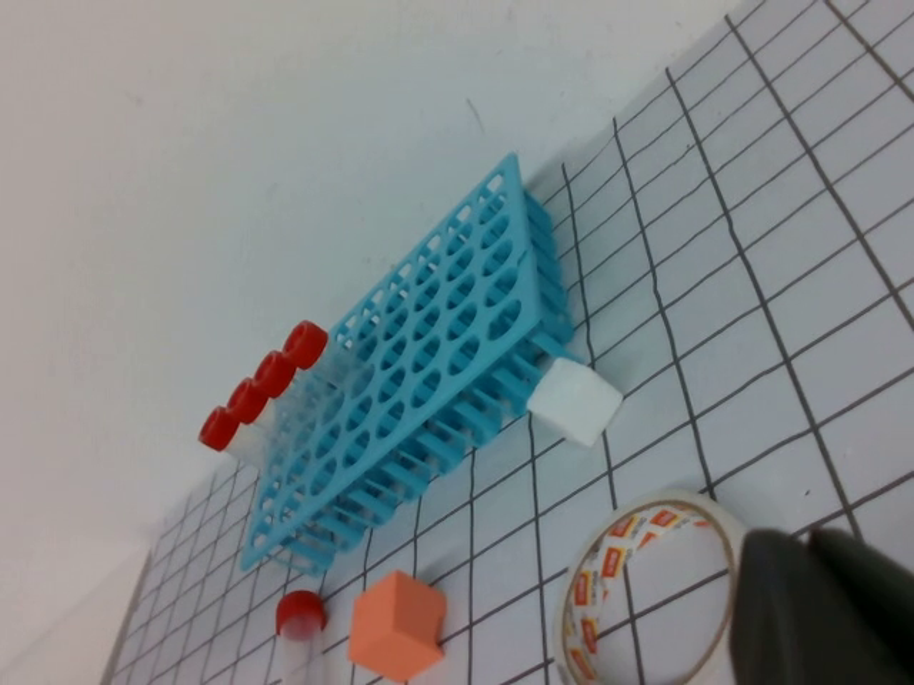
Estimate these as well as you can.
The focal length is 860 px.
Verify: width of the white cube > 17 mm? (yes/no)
yes
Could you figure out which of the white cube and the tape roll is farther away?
the white cube
